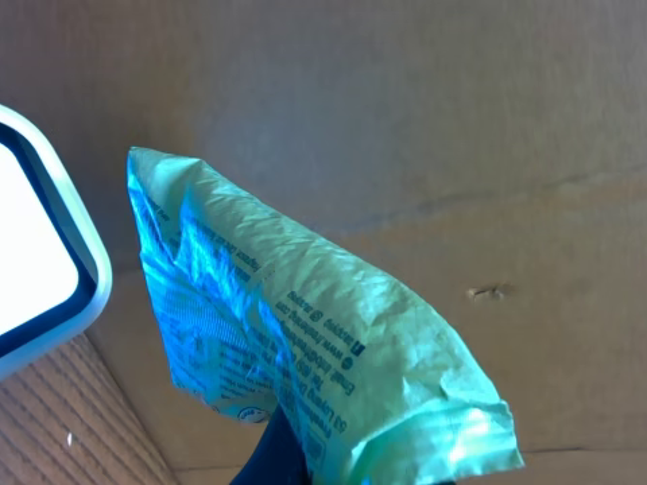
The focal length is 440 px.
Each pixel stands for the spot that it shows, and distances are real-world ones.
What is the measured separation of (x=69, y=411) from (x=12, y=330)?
0.115 metres

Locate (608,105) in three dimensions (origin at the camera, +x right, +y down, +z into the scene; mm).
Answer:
(103, -49, 149)

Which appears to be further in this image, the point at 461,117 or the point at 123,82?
the point at 123,82

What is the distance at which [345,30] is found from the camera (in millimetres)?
168

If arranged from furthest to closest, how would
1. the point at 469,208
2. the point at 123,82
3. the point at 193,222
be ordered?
1. the point at 123,82
2. the point at 469,208
3. the point at 193,222

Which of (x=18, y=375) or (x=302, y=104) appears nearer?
(x=302, y=104)

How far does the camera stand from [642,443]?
198 mm

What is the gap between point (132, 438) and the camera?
0.891 feet

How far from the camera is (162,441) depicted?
28.6 centimetres

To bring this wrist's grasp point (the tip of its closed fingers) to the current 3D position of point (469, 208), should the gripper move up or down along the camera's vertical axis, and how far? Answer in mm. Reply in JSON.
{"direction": "up", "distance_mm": 49}

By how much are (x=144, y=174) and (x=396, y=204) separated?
10.8cm

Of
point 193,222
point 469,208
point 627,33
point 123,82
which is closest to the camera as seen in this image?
point 193,222

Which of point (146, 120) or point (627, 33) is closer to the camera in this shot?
point (627, 33)

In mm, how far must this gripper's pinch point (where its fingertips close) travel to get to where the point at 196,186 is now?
60

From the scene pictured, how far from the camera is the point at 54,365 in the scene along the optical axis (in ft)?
0.787

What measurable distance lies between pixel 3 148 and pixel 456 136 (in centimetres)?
15.9

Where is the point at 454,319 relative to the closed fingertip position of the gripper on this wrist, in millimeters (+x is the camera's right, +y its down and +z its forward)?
(55, 2, 107)

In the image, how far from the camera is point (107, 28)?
0.199 meters

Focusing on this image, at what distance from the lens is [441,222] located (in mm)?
185

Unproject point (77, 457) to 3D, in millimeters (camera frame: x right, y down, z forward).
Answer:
(-130, 114, 241)

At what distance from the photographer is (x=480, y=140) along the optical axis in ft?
0.550

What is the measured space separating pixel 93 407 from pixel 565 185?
0.266 meters

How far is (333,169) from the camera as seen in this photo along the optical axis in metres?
0.191

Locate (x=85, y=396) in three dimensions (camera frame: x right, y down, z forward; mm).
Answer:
(-131, 85, 251)

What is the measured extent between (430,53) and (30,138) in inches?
5.71

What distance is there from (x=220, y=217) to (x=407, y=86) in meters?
0.109

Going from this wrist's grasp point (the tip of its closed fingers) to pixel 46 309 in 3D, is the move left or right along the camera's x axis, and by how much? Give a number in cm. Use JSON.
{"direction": "left", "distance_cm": 10.3}
